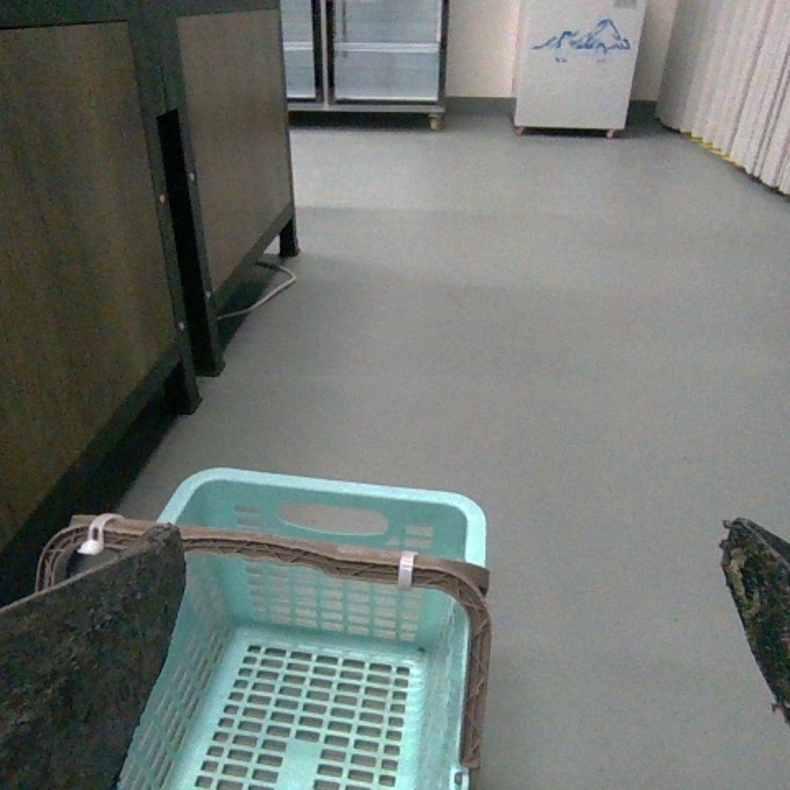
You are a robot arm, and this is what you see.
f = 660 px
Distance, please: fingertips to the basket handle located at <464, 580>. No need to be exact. Around 30 cm.
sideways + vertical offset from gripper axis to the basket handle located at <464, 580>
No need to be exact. 4 cm to the right, 21 cm down.
